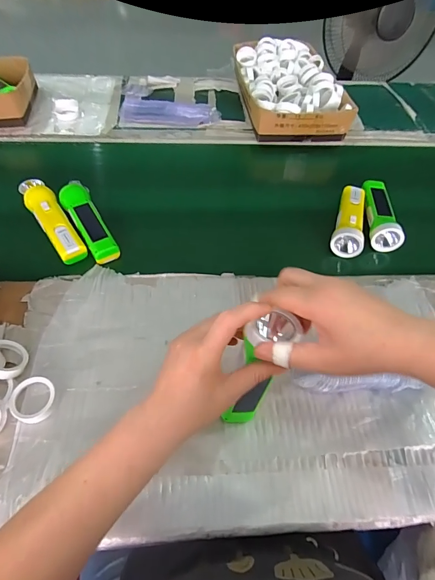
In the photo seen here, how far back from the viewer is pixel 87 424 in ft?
1.356

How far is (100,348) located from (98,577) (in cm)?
31.1

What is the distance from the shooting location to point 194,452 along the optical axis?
0.397 metres

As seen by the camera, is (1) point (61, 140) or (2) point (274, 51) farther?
(2) point (274, 51)

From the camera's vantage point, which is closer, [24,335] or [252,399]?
[252,399]

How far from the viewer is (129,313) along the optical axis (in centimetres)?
50.0

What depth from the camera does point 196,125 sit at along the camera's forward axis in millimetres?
748

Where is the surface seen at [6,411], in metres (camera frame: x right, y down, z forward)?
(-0.245, 0.141, 0.400)

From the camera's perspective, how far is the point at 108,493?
27.7 centimetres

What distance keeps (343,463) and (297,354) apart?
0.205 meters

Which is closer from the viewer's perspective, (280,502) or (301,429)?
(280,502)

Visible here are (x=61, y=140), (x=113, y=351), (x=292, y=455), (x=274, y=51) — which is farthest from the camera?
(x=274, y=51)

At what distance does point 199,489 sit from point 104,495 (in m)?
0.133

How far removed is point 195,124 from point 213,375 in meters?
0.628

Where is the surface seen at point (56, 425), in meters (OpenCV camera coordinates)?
(-0.189, 0.160, 0.405)

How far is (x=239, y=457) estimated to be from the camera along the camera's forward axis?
39.9cm

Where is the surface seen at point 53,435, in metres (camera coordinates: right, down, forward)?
(-0.191, 0.169, 0.400)

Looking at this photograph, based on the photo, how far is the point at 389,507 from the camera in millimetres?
381

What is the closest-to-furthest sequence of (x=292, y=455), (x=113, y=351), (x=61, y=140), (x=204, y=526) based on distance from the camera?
1. (x=204, y=526)
2. (x=292, y=455)
3. (x=113, y=351)
4. (x=61, y=140)

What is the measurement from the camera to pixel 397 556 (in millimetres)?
685

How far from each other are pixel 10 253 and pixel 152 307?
433mm

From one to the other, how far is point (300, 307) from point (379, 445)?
256 mm

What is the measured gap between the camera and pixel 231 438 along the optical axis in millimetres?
413
